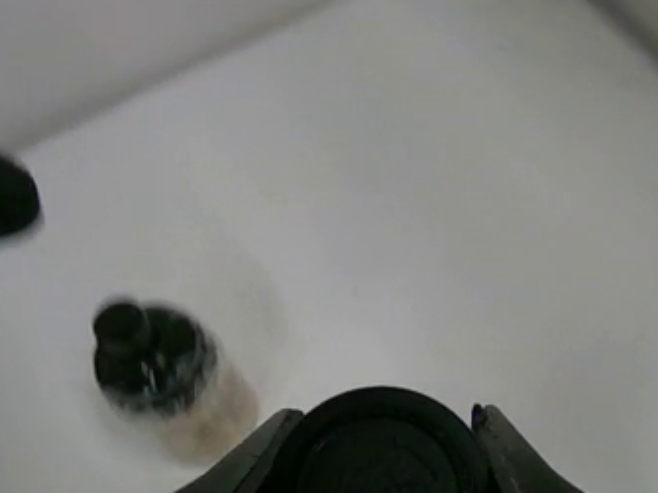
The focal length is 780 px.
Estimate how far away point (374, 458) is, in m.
0.10
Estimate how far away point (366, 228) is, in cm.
54.1
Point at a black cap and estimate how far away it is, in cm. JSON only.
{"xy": [382, 474], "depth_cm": 10.2}
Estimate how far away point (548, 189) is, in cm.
55.0
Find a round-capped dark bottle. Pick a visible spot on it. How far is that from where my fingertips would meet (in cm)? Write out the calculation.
Where the fingertips would meet: at (391, 424), depth ≈ 14.9 cm
Round-capped dark bottle: at (167, 372), depth ≈ 38.0 cm
Ahead = object depth − fingertip depth = 38.0 − 14.9 = 23.1 cm
Right of the fingertips ≈ -11.8 cm
Down from the fingertips ≈ 0.5 cm
Distance = √(ahead² + right² + down²) = √(23.1² + (-11.8)² + 0.5²) = 25.9 cm
